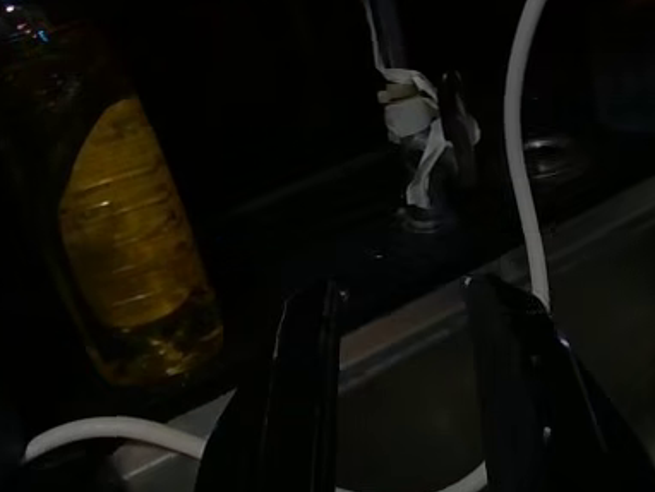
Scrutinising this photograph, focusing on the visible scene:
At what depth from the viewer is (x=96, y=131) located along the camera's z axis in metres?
0.379

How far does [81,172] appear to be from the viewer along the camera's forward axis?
0.385 meters

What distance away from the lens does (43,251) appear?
1.301ft

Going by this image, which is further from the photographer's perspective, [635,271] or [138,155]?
[635,271]

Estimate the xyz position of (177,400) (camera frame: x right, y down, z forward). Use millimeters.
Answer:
(-88, 90, 419)

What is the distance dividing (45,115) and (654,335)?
0.445 m

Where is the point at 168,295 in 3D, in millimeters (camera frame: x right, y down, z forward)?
(-96, 29, 428)

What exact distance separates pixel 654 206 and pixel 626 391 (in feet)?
0.460

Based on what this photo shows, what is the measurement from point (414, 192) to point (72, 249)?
0.677 ft

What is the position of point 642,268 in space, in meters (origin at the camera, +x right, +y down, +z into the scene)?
(0.230, 0.016, 0.505)

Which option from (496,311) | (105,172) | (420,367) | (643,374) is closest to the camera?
(496,311)

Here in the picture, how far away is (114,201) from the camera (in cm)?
39.7

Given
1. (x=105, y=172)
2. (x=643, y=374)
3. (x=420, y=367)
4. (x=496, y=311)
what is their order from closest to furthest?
(x=496, y=311) → (x=105, y=172) → (x=420, y=367) → (x=643, y=374)

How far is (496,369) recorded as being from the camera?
94 mm

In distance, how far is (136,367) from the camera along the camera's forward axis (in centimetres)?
43.4

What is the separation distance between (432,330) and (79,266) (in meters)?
0.220

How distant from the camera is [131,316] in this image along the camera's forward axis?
0.425m

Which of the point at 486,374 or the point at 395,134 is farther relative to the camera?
the point at 395,134

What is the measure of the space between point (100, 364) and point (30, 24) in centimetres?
20.2

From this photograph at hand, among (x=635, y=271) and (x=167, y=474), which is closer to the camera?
(x=167, y=474)

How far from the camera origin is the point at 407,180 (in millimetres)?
446

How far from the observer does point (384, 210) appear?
528 millimetres
